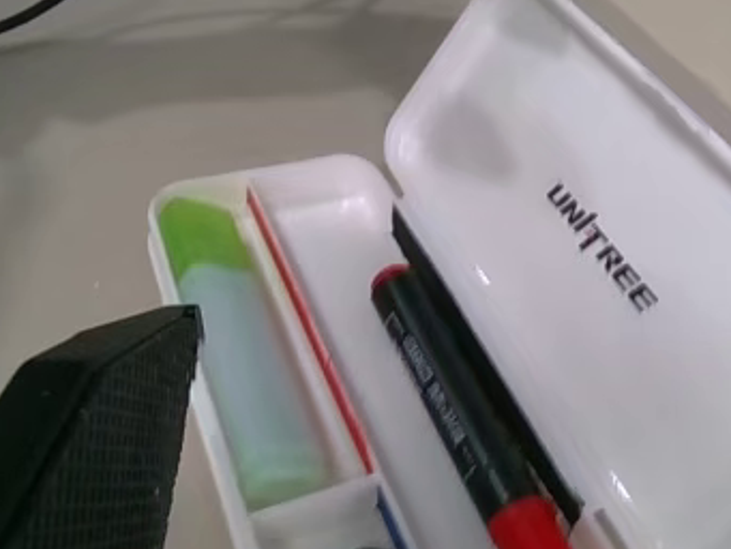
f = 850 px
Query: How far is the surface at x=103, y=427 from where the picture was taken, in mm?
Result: 74
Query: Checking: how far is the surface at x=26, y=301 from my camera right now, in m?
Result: 0.296
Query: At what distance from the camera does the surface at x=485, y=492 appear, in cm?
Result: 23.1
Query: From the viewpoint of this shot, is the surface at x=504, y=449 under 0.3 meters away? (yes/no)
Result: Yes
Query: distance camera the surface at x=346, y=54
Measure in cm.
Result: 41.9
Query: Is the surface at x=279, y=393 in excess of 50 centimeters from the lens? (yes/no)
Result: No
